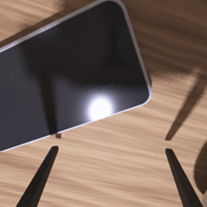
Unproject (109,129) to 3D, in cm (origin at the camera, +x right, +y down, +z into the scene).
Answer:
(0.6, 2.2, 13.5)

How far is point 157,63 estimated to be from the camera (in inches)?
4.10

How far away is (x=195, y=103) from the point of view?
118 mm

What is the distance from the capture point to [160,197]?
0.183m

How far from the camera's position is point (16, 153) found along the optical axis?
157 mm

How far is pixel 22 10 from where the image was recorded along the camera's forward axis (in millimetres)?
95

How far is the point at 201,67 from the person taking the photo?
0.338 ft

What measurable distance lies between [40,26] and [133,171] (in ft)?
0.497

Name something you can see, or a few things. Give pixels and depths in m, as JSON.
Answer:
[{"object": "phone", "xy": [55, 78], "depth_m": 0.106}]

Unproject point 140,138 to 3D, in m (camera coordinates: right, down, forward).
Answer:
(0.034, 0.031, 0.138)

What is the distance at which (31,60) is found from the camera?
0.332 feet

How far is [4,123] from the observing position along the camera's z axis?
0.128 metres
